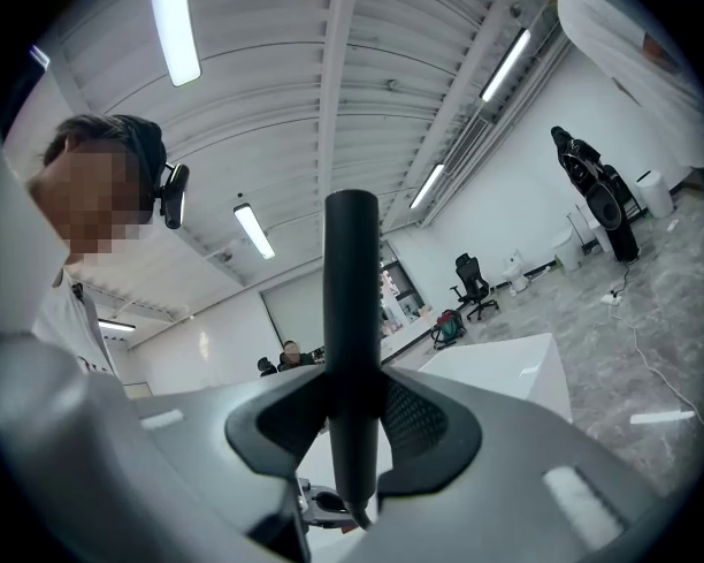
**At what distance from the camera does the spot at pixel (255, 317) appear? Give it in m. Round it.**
3.33 m

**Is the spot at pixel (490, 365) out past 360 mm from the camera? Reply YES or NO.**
YES

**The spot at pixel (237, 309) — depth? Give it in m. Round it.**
3.28 m

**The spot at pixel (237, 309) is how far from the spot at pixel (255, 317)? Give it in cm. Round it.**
45 cm

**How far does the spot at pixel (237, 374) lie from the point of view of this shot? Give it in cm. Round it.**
288 cm

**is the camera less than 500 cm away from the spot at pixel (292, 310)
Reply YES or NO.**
YES

